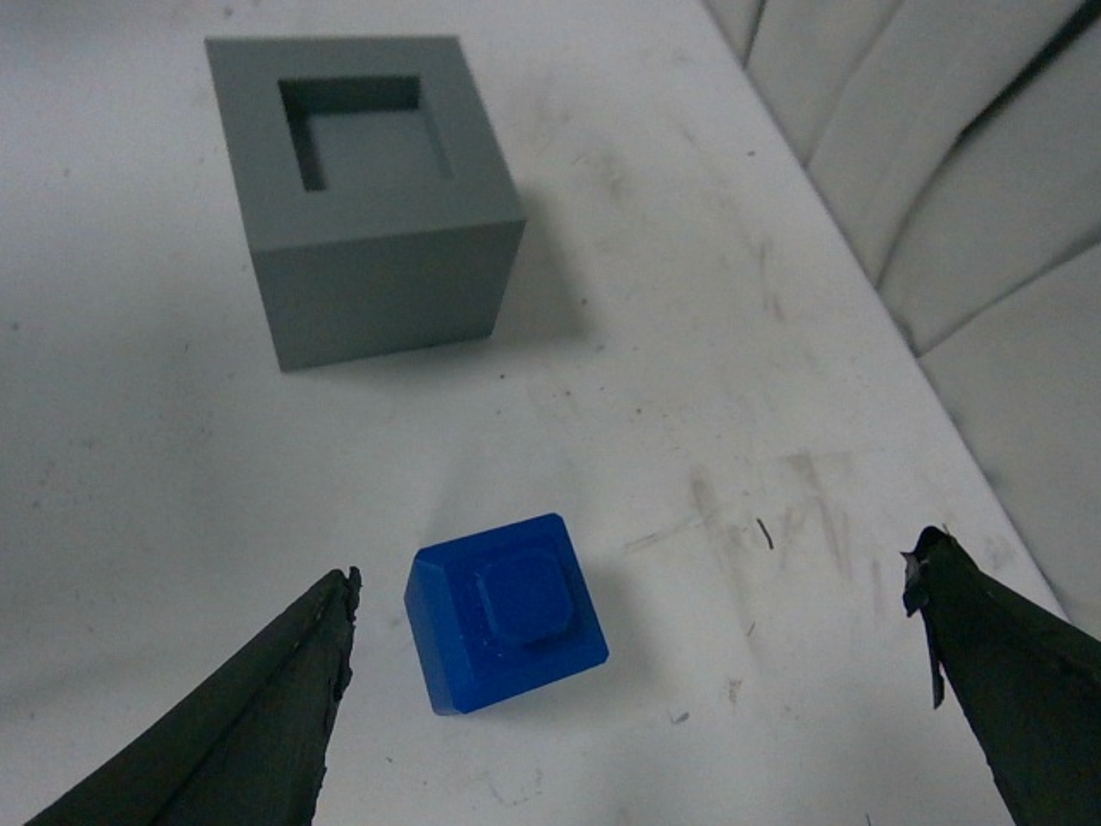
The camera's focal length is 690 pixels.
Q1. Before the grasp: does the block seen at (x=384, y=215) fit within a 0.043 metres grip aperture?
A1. No

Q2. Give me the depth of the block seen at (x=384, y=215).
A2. Approx. 22.1 centimetres

